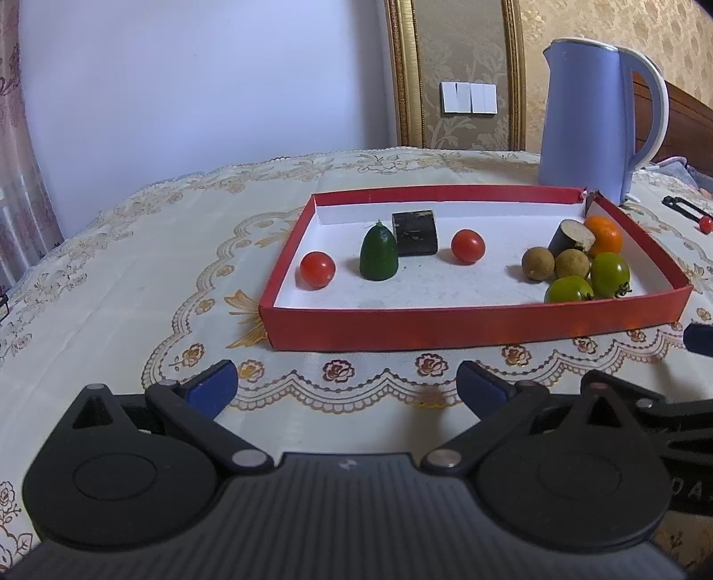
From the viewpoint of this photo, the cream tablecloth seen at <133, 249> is 0.37m away.
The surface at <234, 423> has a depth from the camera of 0.16m.
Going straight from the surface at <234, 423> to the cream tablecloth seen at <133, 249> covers 0.33m.
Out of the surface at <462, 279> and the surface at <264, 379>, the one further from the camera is the surface at <462, 279>.
